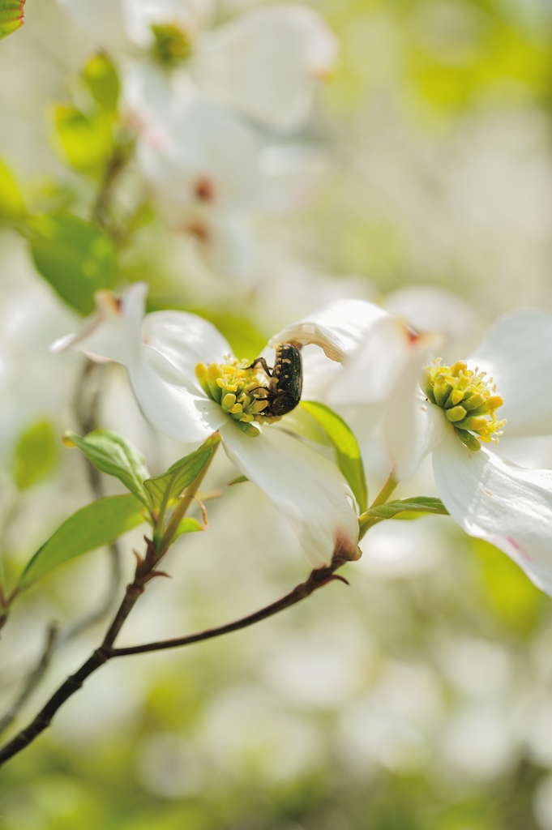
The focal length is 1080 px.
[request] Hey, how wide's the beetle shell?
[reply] 0.6 cm
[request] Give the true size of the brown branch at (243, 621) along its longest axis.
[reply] 4.6 cm
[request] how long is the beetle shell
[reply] 1.4 cm
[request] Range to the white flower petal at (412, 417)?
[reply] 17.6 cm
